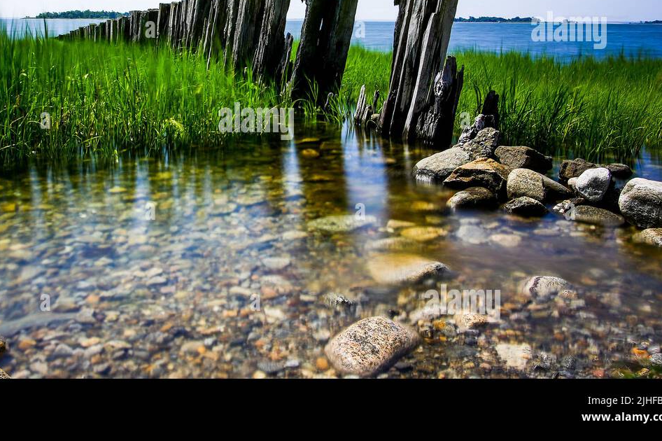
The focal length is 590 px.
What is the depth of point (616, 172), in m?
4.887
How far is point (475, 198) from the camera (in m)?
4.395
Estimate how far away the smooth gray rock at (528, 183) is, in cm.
452.0
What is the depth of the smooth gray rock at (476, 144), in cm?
523.8
